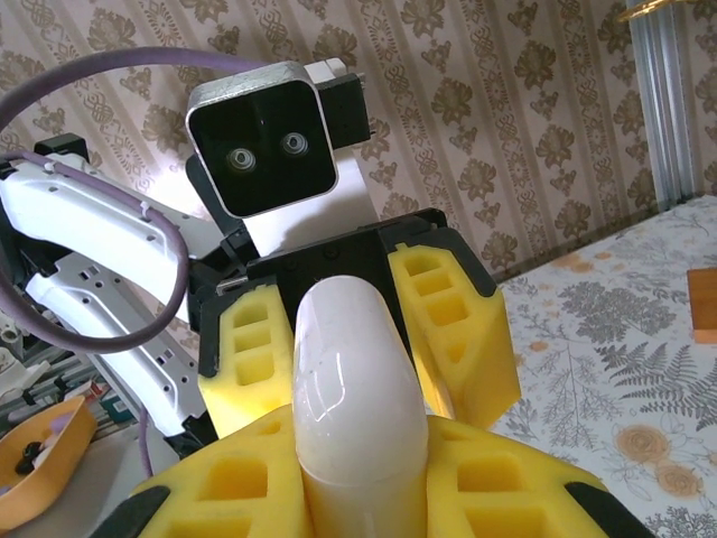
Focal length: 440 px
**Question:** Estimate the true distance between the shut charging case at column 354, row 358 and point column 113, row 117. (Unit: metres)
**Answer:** 0.722 metres

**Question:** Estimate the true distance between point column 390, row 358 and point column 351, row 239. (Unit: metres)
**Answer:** 0.099 metres

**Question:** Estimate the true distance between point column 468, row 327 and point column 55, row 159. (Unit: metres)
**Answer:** 0.369 metres

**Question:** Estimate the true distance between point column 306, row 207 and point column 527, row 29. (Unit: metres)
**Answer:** 0.659 metres

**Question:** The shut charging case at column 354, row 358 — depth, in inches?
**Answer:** 2.6 inches

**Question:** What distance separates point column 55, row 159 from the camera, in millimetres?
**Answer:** 343 millimetres

